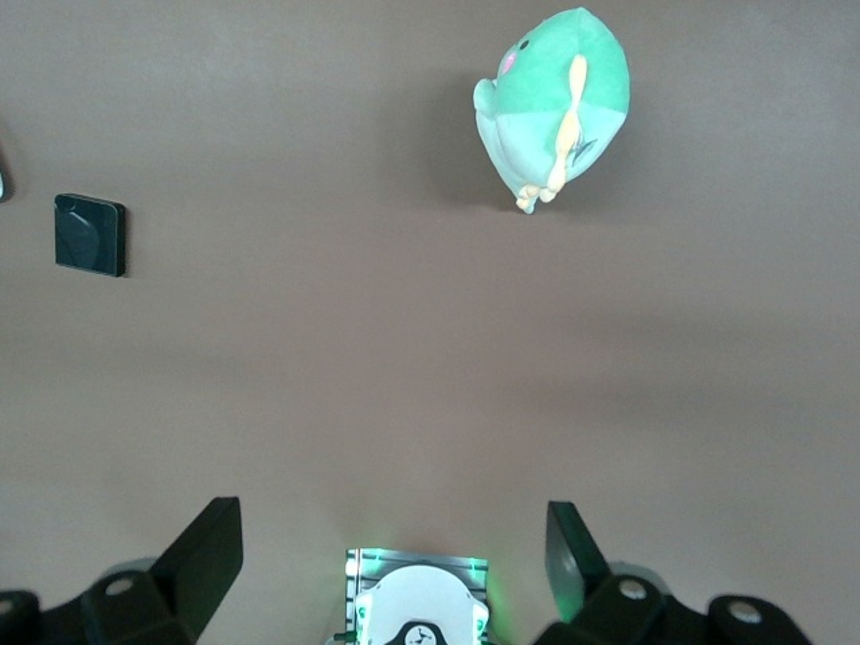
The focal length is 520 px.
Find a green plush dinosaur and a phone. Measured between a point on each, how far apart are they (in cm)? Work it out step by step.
Green plush dinosaur: at (554, 104), depth: about 37.4 cm
Phone: at (90, 233), depth: about 58.7 cm
Gap in the image plane: about 48.1 cm
Depth gap = 58.7 - 37.4 = 21.3 cm
Distance = sqrt(gap in the image plane^2 + depth gap^2) = sqrt(48.1^2 + 21.3^2) = 52.6 cm
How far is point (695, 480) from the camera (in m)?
0.659
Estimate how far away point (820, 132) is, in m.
0.536
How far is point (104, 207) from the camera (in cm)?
57.9
